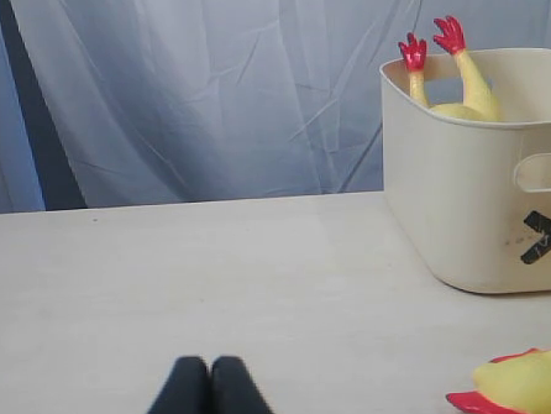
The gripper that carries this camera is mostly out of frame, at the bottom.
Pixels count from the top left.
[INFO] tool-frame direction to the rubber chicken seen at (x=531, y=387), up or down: down
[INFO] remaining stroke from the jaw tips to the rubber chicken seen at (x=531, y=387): 205 mm
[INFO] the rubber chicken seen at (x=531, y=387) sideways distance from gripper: 189 mm to the right
